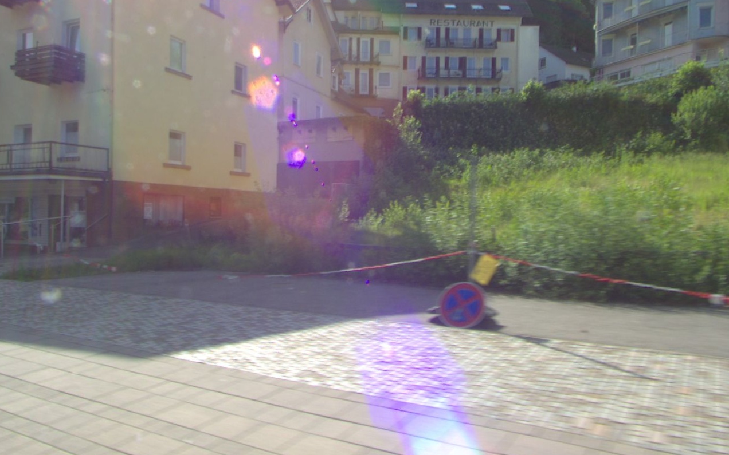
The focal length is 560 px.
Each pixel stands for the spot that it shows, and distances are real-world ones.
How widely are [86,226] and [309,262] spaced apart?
11141 millimetres

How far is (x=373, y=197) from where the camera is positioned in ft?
84.3

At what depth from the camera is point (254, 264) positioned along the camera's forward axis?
1498cm

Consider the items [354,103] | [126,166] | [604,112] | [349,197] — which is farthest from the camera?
[354,103]

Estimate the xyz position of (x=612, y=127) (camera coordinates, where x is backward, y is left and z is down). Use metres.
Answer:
(-36.24, -15.59, -6.08)

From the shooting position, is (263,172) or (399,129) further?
(399,129)

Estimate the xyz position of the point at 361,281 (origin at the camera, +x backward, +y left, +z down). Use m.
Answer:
(-12.62, 0.09, 1.16)

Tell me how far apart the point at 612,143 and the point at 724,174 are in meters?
10.9

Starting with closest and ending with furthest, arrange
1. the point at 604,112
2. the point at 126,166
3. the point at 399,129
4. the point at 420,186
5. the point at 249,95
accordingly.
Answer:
the point at 126,166 < the point at 249,95 < the point at 420,186 < the point at 399,129 < the point at 604,112

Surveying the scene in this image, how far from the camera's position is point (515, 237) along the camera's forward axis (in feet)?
35.2

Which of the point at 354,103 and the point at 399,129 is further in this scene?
the point at 354,103

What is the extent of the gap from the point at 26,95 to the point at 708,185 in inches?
1056

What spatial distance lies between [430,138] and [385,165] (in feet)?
29.5

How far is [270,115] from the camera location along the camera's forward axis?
2930 cm

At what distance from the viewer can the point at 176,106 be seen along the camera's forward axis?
74.7 ft

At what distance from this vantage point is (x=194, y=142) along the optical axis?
23.9m

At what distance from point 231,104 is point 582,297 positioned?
20.2m

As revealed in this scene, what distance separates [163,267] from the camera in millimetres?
14545

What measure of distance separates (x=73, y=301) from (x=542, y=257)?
8.17 metres

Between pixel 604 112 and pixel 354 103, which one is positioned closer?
pixel 604 112

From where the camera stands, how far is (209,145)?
2482cm

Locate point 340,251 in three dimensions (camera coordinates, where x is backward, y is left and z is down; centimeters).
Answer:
(-1366, 58, 56)

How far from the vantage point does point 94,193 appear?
20.3 metres
